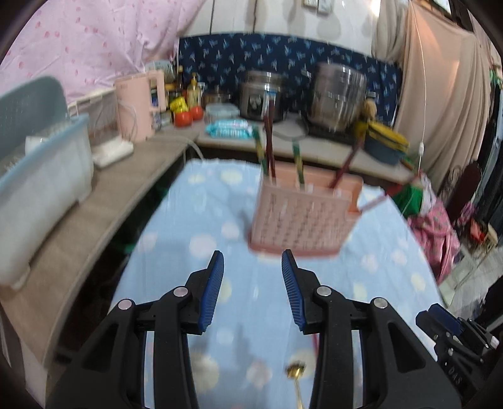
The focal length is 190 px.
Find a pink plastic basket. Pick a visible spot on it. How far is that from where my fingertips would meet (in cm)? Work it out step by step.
Where the fingertips would meet: at (251, 254), depth ≈ 13.1 cm
Pink plastic basket: at (311, 220), depth ≈ 29.1 cm
Ahead = object depth − fingertip depth = 29.1 − 13.1 = 16.0 cm
Right of the fingertips ≈ 9.4 cm
Down from the fingertips ≈ -0.9 cm
Straight-line distance = √(ahead² + right² + down²) = √(16.0² + 9.4² + (-0.9)²) = 18.6 cm
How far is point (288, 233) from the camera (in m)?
0.311
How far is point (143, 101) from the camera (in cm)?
51.5
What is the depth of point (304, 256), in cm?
34.5
